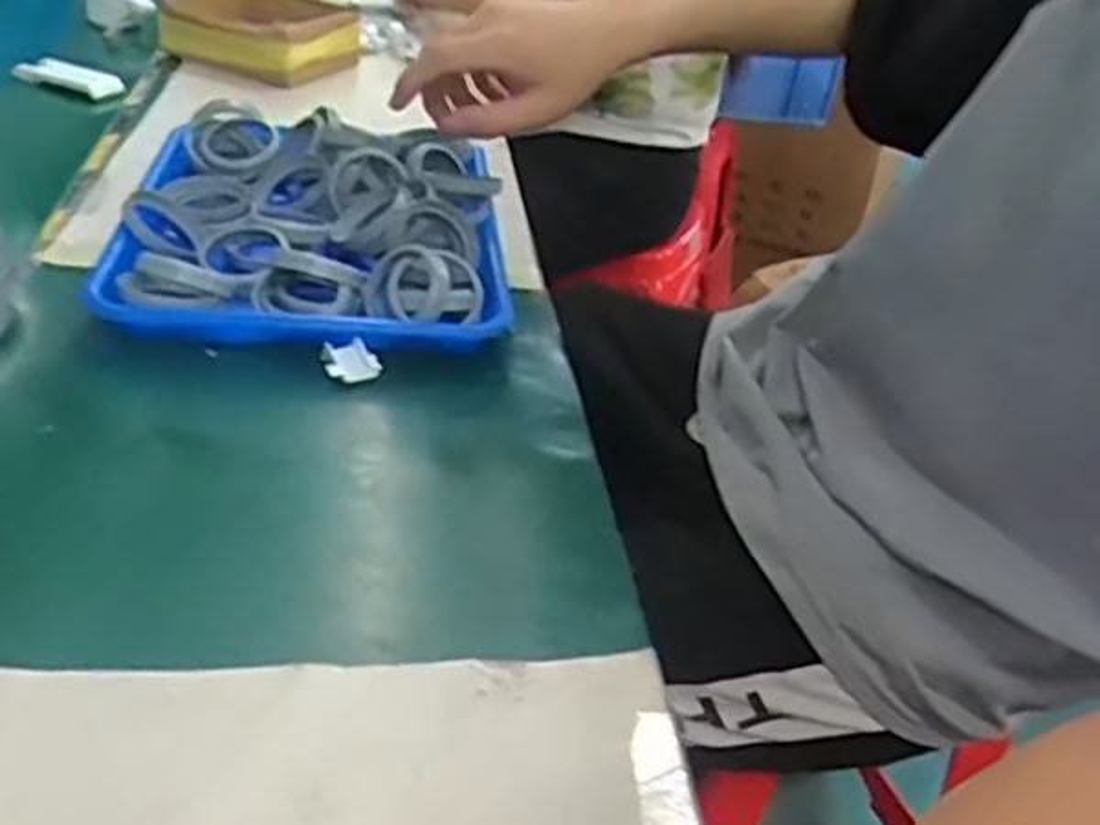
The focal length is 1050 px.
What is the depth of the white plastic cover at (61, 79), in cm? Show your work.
Edge pixels: (16, 64), (122, 93)
True size ≈ 10.5 cm
Size in pixels = sqrt((122 - 16)^2 + (93 - 64)^2) = 110 px
Distance from the camera = focal length * true size / size in pixels = 1050 * 10.5 / 110 = 100.2 cm
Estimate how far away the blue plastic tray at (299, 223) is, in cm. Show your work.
Edge pixels: (83, 289), (512, 305)
True size ≈ 29.9 cm
Size in pixels = sqrt((512 - 83)^2 + (305 - 289)^2) = 429 px
Distance from the camera = focal length * true size / size in pixels = 1050 * 29.9 / 429 = 73.2 cm
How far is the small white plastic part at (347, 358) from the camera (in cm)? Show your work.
Edge pixels: (321, 361), (380, 361)
True size ≈ 3.4 cm
Size in pixels = 380 - 321 = 59 px
Distance from the camera = focal length * true size / size in pixels = 1050 * 3.4 / 59 = 60.5 cm
